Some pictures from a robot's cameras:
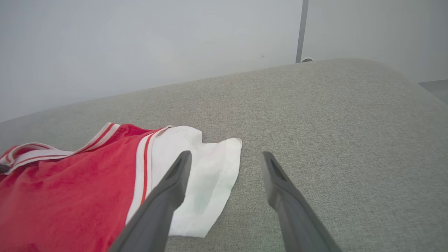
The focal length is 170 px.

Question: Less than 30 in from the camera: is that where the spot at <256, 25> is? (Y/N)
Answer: Y

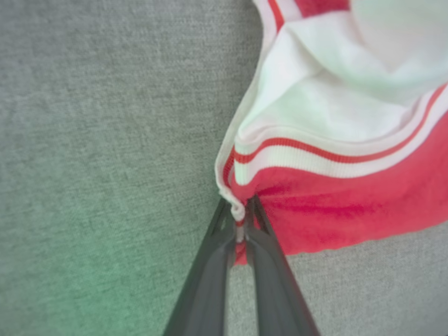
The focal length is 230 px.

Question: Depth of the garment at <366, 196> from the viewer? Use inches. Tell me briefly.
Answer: The garment at <366, 196> is at a depth of 4.2 in.

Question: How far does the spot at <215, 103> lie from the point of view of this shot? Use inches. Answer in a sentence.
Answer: The camera sees the spot at <215, 103> at a depth of 3.4 in.

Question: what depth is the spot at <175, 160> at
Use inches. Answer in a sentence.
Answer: The spot at <175, 160> lies at roughly 3.4 in from the camera.

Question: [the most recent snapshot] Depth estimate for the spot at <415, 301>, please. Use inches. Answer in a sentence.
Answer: The z-distance from the camera to the spot at <415, 301> is 5.4 in.

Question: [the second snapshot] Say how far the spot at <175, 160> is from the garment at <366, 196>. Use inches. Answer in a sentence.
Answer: The actual distance between the spot at <175, 160> and the garment at <366, 196> is close to 3.6 in.

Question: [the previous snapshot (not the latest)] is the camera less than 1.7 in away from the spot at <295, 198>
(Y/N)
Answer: N

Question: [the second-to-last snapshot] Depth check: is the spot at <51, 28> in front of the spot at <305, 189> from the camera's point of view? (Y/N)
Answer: N

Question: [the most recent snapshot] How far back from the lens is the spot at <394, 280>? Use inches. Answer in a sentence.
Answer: The camera is separated from the spot at <394, 280> by 5.0 in.

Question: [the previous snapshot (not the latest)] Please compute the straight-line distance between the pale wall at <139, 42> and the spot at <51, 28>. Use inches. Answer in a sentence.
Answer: The Euclidean distance from the pale wall at <139, 42> to the spot at <51, 28> measures 8.6 in.

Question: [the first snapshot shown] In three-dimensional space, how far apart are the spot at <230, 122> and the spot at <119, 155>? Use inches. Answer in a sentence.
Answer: From the spot at <230, 122> to the spot at <119, 155> it is 5.8 in.

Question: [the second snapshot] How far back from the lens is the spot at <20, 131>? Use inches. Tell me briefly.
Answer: The spot at <20, 131> sits 3.0 in from the camera.

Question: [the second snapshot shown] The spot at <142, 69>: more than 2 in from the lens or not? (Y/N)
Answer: Y

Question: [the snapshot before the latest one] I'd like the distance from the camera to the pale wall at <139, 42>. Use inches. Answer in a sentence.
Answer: The depth at the pale wall at <139, 42> is 18.0 in.

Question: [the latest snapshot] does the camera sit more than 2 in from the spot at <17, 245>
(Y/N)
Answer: Y

